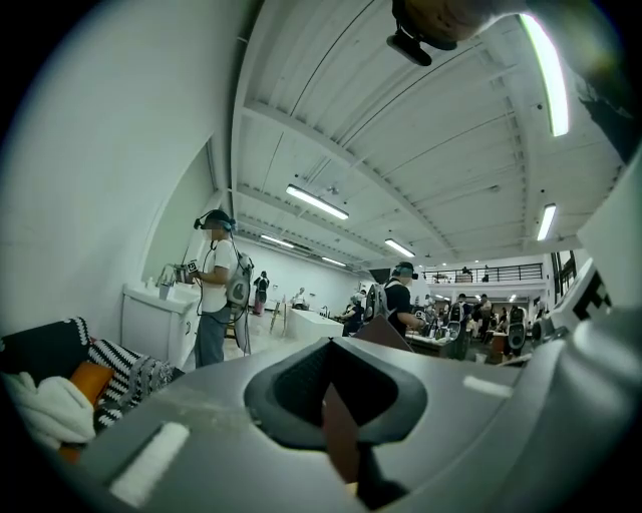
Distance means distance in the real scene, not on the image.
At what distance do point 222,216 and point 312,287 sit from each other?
145.08 inches

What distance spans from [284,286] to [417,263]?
3.869 meters

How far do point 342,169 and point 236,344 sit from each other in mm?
3056

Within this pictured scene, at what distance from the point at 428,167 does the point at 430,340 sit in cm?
213.2

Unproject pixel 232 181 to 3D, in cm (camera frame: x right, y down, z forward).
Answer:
(-166.1, -139.1, 225.4)

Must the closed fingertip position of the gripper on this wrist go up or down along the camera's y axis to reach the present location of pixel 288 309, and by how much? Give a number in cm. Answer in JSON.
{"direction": "down", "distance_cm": 124.1}

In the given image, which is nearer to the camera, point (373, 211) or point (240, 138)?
point (240, 138)

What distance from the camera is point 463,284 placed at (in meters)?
3.426

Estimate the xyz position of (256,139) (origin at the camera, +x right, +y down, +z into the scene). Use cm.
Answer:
(-92.9, -161.0, 159.7)

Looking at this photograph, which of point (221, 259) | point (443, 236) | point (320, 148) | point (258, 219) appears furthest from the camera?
point (258, 219)

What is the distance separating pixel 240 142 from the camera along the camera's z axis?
164.2 cm

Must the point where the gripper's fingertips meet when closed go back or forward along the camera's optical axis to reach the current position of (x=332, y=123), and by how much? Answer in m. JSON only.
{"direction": "forward", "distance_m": 1.194}

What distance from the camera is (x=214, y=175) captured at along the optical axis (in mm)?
1948

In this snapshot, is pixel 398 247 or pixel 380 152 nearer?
pixel 380 152

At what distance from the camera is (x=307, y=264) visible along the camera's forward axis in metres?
4.459

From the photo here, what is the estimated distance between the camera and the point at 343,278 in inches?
186.76

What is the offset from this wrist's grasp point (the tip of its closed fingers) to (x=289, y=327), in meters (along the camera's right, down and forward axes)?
(-0.868, 1.523, 3.215)

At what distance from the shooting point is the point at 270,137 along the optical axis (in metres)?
1.562

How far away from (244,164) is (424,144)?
258.6 cm

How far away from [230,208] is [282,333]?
323.1cm

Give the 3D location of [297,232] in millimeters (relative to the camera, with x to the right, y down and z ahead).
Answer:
(-829, -789, 4294)

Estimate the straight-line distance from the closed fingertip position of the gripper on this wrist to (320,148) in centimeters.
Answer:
187.4

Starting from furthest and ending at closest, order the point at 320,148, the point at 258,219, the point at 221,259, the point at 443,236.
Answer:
the point at 258,219
the point at 443,236
the point at 320,148
the point at 221,259

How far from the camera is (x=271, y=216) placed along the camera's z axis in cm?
370.7

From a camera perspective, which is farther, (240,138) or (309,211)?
(309,211)

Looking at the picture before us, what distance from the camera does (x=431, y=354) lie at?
133.9cm

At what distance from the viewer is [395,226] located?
10.012ft
